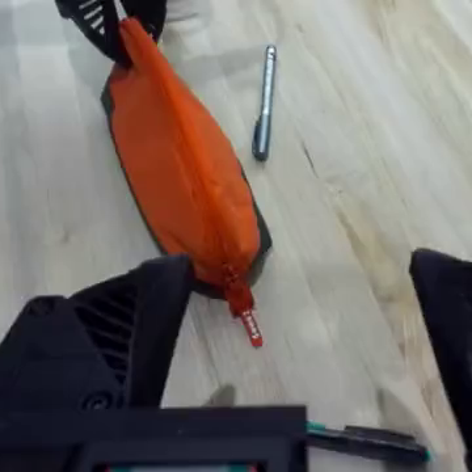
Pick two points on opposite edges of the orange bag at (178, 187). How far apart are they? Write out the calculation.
Actual size: about 8.0 cm
Edges: (138, 205), (238, 162)
Apparent size = sqrt((238 - 138)^2 + (205 - 162)^2) = 109 px
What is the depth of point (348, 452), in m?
0.311
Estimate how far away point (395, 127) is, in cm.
46.1
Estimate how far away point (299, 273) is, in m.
0.375
